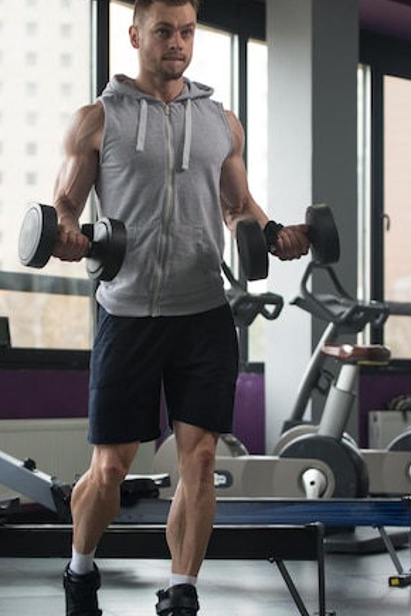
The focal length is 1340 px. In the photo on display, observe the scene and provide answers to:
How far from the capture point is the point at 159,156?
331 cm

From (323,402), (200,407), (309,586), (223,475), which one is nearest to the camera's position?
(200,407)

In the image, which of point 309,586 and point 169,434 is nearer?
point 309,586

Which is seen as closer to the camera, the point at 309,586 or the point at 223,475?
the point at 309,586

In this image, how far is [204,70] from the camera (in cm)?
763

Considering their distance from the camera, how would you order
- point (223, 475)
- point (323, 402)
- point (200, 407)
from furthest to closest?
point (323, 402) > point (223, 475) > point (200, 407)

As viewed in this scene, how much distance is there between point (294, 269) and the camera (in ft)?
23.9

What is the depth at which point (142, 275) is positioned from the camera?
3307 mm

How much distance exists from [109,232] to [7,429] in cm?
314

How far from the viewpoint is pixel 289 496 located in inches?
225

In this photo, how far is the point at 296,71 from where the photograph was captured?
24.0ft

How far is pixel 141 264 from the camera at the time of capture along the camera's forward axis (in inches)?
130

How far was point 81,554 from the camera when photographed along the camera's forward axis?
11.2 ft

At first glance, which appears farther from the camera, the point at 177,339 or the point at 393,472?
the point at 393,472

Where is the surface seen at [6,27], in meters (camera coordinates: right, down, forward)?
(-0.95, -1.34, 6.39)

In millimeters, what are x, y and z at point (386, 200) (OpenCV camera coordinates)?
(1157, -690, 8628)

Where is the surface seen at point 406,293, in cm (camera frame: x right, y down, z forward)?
(130, -9, 874)

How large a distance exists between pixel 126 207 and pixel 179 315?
30cm

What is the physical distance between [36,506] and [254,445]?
1.53 meters

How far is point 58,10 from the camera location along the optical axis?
6668 mm

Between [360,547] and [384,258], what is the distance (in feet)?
11.7

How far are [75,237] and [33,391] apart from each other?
3.40 metres

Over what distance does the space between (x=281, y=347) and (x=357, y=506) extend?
3.11 meters
